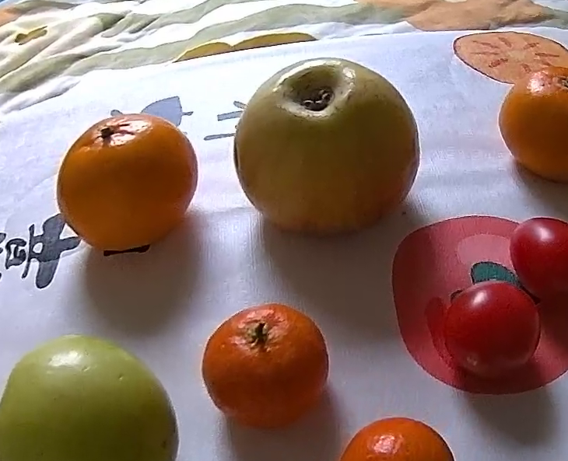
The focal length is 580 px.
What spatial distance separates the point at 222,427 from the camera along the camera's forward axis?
18.4cm

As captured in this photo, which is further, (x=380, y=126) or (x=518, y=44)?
(x=518, y=44)

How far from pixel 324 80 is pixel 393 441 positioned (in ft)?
0.46

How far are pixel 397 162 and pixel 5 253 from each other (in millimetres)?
189

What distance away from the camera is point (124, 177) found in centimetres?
22.7

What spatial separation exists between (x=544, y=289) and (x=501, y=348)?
38 mm

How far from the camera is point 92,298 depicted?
0.770 ft

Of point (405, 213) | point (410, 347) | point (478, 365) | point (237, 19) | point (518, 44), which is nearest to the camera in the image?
point (478, 365)

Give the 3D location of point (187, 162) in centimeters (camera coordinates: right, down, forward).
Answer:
(-4.1, -3.0, 24.3)

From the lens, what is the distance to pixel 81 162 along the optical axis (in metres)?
0.23

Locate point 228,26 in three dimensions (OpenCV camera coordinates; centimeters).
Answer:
(-9.4, -31.5, 85.4)

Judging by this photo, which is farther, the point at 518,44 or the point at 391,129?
the point at 518,44

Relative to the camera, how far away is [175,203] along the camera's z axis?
0.788 feet

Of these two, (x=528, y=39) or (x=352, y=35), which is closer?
(x=528, y=39)

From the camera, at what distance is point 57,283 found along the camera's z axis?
0.24 metres

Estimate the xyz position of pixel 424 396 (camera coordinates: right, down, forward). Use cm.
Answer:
(4.6, 5.5, 18.2)

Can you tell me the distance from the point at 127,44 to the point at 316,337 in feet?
2.78

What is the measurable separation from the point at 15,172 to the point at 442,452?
0.28 metres

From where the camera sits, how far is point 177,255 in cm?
24.5

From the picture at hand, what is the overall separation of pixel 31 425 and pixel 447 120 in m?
0.24

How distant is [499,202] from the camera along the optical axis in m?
0.25

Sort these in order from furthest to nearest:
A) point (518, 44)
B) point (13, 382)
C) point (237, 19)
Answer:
1. point (237, 19)
2. point (518, 44)
3. point (13, 382)

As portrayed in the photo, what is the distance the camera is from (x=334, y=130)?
208 mm
